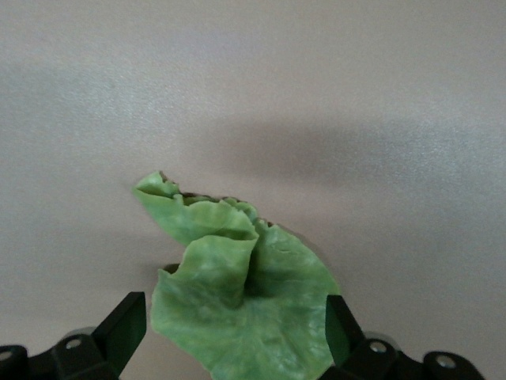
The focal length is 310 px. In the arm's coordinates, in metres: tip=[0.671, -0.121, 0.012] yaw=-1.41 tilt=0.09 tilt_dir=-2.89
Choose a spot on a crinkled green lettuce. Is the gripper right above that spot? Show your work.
Crinkled green lettuce: pixel (241, 304)
Going straight down, the gripper lands at: (236, 303)
Error right in the picture ≈ 0.002 m
Error up in the picture ≈ -0.002 m
Picture right, in the arm's axes = (cos(yaw), sin(yaw)) = (cos(-1.41), sin(-1.41)) = (0.160, -0.987)
Picture up, in the arm's axes = (-sin(yaw), cos(yaw)) = (0.987, 0.160)
Move = error right × picture right + error up × picture up = 0.002 × (0.160, -0.987) + (-0.002) × (0.987, 0.160) = (-0.002, -0.002) m
Target = tip + move = (0.671, -0.121) + (-0.002, -0.002) = (0.669, -0.123) m
Length of the move = √((-0.002)² + (-0.002)²) = 0.003 m
Lined up (within 0.02 m)? 0.003 < 0.02, so yes
